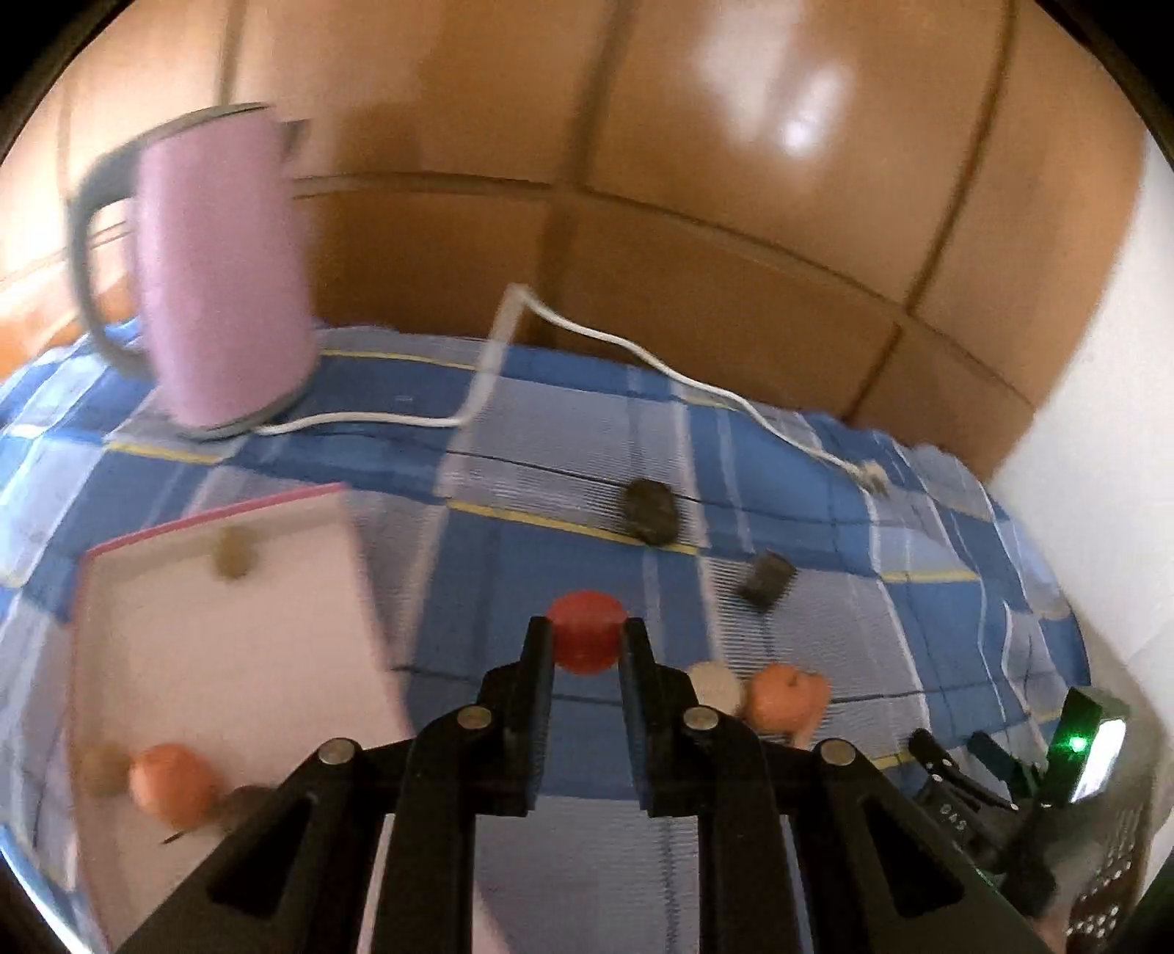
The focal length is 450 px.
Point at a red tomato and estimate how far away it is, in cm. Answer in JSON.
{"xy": [585, 617], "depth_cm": 12.2}
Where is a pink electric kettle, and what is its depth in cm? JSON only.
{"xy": [230, 356], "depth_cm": 22.8}
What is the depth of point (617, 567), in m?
0.272
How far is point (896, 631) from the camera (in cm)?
28.6
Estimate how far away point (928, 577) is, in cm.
31.8
